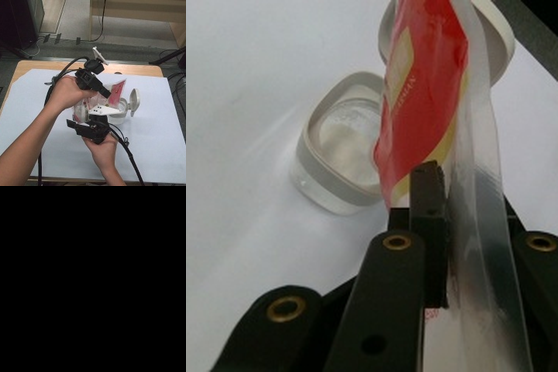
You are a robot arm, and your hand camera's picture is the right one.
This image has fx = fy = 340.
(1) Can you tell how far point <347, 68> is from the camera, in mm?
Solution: Maybe 332 millimetres.
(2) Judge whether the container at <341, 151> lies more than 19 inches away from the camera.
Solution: No.
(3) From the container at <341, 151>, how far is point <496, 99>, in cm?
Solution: I get 19.7 centimetres.
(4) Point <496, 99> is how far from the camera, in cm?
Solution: Point <496, 99> sits about 37.7 centimetres away.
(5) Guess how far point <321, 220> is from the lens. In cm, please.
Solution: It's about 29.5 centimetres away.
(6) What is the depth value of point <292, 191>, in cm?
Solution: Close to 29.3 centimetres.
